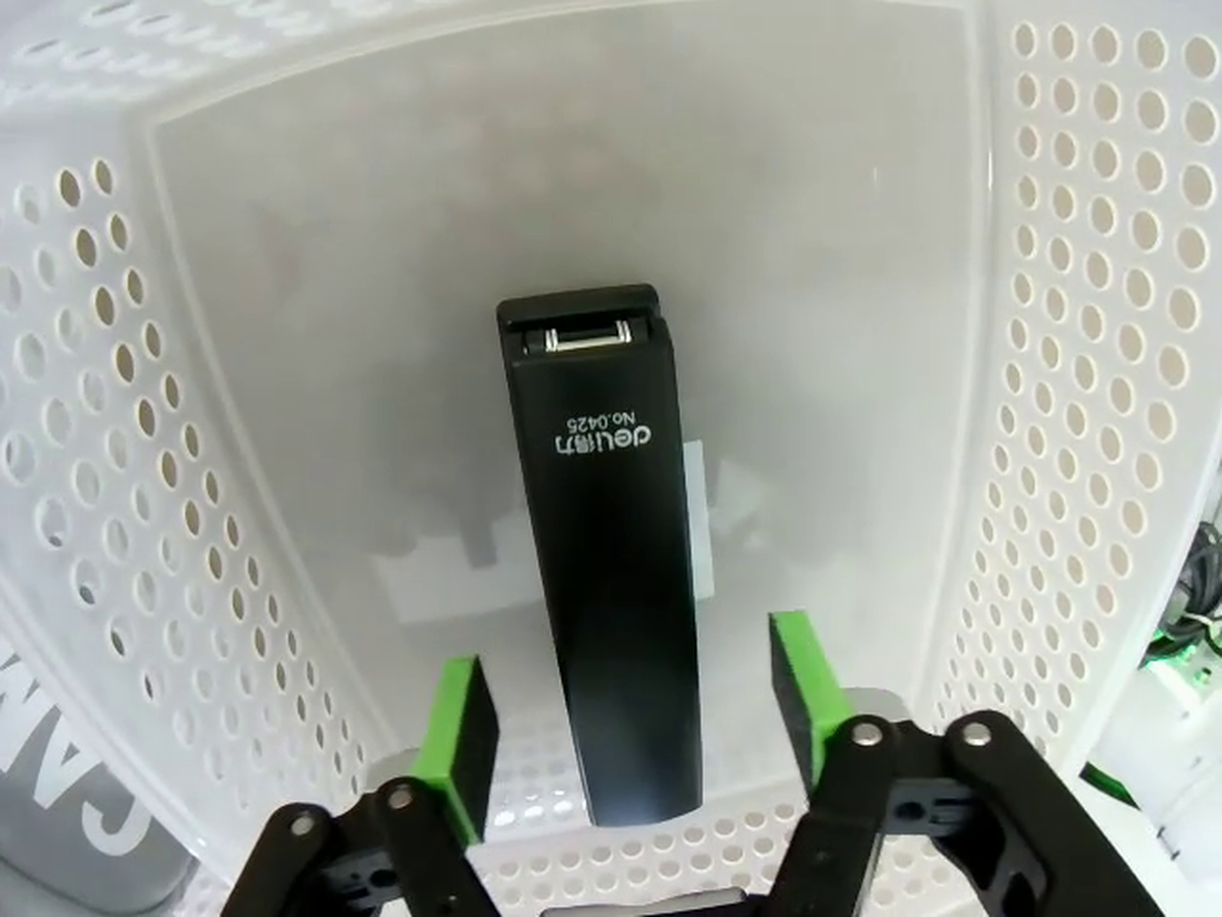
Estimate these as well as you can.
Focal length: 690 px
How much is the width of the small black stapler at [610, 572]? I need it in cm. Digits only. 3
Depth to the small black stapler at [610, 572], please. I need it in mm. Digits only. 140
